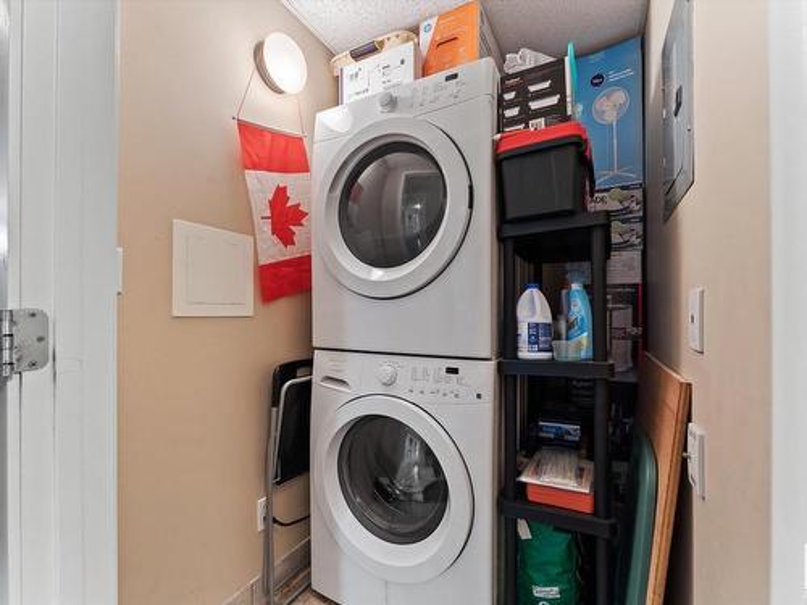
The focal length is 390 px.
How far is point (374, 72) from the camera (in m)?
1.501
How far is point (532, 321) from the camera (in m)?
1.121
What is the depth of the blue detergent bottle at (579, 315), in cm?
110.3
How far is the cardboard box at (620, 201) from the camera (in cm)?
166.9
